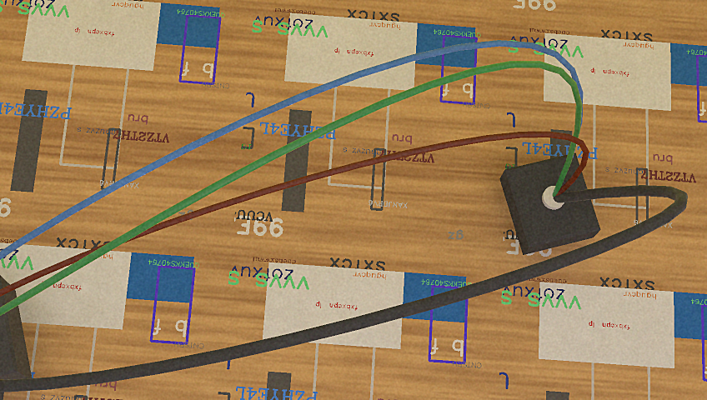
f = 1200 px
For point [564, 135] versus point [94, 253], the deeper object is point [564, 135].
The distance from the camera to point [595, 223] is 33.0 inches.
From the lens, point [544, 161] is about 33.5 inches away.
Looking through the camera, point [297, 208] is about 33.8 inches away.
